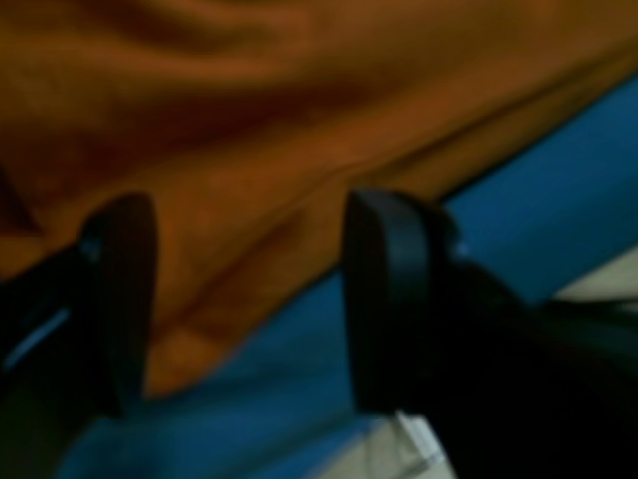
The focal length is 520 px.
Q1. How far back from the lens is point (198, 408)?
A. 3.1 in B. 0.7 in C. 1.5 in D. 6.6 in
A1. D.

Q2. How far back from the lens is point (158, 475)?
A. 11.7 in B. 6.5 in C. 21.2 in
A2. B.

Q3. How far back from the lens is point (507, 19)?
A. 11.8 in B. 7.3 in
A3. B.

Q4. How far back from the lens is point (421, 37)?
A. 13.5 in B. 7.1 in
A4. B.

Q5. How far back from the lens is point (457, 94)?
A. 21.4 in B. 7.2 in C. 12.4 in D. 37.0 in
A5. B.

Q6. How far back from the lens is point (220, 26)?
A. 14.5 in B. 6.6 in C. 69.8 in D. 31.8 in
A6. B.

